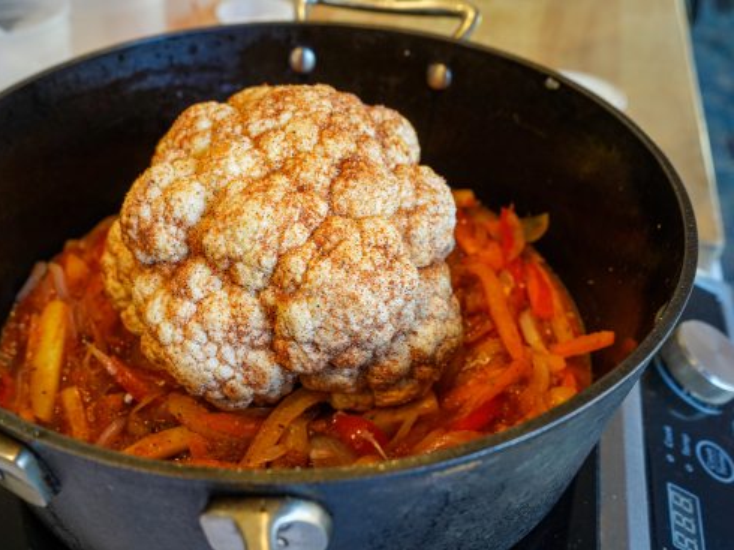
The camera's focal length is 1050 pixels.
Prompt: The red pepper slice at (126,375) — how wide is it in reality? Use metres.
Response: 0.009m.

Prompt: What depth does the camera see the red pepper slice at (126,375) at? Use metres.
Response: 0.432m.

